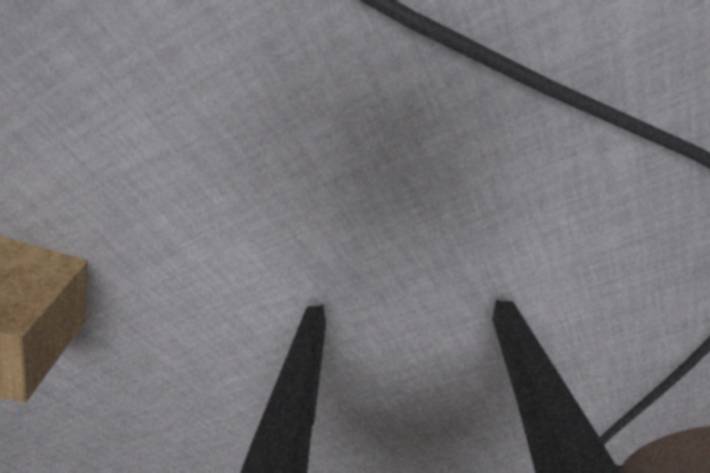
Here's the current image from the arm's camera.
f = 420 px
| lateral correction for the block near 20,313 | left |
